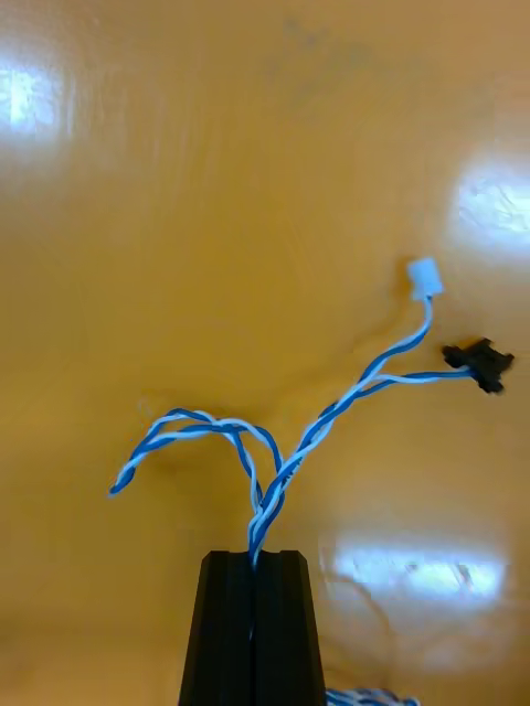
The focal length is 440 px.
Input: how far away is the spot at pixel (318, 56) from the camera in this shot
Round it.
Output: The spot at pixel (318, 56) sits about 0.09 m away.
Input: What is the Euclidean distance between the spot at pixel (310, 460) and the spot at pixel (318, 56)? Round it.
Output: ~0.09 m
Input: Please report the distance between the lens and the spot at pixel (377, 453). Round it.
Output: About 0.11 m from the camera.
